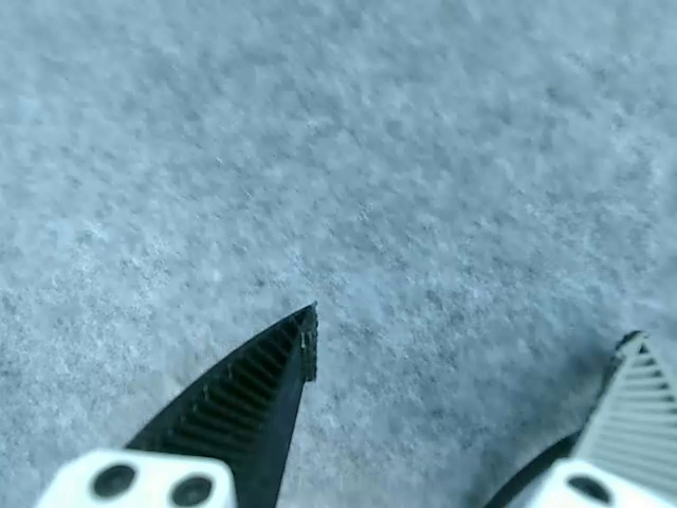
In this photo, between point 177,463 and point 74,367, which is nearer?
point 177,463

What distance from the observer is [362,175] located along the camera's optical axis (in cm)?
13.3

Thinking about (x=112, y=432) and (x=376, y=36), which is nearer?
(x=376, y=36)

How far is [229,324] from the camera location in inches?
5.83

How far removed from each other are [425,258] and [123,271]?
99 mm

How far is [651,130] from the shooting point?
112 millimetres

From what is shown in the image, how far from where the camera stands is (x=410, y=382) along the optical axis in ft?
0.43

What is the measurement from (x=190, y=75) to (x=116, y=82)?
27 mm

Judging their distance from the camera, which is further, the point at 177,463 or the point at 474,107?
the point at 474,107

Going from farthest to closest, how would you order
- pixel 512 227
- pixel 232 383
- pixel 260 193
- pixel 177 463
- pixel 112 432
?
pixel 112 432 → pixel 260 193 → pixel 512 227 → pixel 232 383 → pixel 177 463

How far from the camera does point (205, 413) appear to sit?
90 mm

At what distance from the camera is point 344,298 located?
0.14 metres

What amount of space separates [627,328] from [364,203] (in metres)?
0.07

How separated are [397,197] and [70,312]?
11.9 cm

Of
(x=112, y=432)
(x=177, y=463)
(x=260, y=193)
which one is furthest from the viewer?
(x=112, y=432)

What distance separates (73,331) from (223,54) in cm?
10.6

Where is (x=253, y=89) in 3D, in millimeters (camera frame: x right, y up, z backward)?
(-25, 49, -141)

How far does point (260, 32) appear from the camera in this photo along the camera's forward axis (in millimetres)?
139

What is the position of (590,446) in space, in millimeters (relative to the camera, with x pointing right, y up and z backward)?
(44, -33, -83)

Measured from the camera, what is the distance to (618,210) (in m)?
0.12

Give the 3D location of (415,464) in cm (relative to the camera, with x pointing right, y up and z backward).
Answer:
(2.2, -5.8, -13.4)

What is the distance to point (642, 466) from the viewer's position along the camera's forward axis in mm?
79

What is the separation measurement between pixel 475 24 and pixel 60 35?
13.4 centimetres
